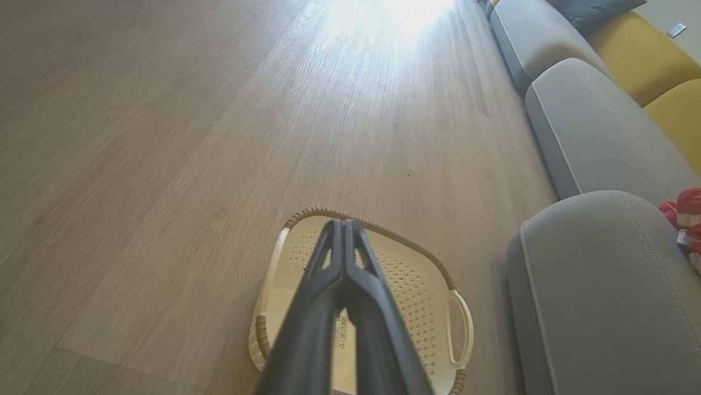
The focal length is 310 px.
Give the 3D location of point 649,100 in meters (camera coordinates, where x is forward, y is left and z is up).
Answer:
(1.596, -1.642, 0.533)

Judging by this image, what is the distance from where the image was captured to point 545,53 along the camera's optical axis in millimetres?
1612

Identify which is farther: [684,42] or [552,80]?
[684,42]

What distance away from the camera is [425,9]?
5.874 ft

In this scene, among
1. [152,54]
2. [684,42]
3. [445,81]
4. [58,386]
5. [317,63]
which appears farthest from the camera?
[684,42]

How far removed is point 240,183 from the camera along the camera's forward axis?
59.3cm

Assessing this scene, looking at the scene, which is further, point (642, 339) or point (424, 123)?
point (424, 123)

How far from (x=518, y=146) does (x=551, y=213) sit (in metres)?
0.76

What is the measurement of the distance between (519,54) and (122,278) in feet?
6.97

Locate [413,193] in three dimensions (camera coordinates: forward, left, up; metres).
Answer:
(0.823, -0.168, 0.011)

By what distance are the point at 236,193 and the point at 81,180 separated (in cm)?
23.3

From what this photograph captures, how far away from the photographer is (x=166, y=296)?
44.0 centimetres

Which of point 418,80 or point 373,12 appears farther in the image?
point 373,12

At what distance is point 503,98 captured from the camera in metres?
1.59

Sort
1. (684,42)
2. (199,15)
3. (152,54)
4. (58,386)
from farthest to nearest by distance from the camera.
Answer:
(684,42), (199,15), (152,54), (58,386)

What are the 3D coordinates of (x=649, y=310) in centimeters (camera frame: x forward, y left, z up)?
(46.6, -47.2, -18.0)

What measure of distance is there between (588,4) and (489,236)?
7.475 feet

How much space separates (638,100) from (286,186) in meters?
2.05

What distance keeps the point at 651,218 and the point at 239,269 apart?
754 millimetres

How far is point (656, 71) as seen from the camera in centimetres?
157.0

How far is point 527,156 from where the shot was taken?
4.338 ft

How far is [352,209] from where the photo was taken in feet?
2.26

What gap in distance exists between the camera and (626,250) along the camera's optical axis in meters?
0.53
